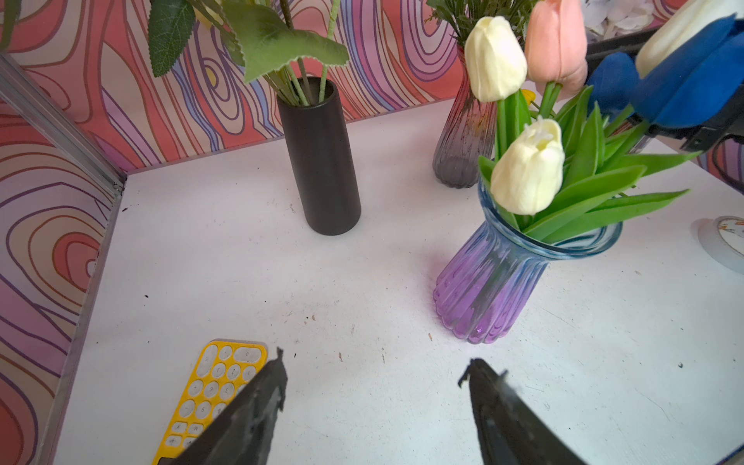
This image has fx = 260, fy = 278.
distance from fingertips to the yellow keypad at x=218, y=387? Report lengths in cm. Tell me briefly.

Around 31.9 cm, I'd say.

Find: distance between gripper tips and the black vase at x=321, y=161. Report lengths in cm. Tell me briefly.

Roughly 27.5 cm.

